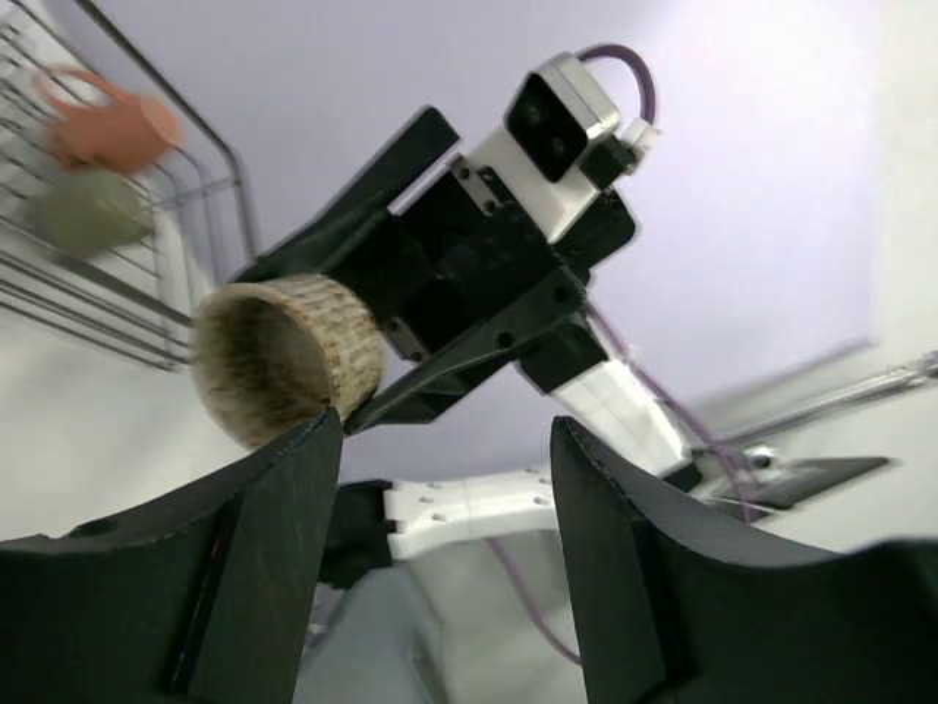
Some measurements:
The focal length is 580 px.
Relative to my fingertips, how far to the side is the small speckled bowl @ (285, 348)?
left 2.9 in
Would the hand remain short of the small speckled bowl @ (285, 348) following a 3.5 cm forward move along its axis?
yes
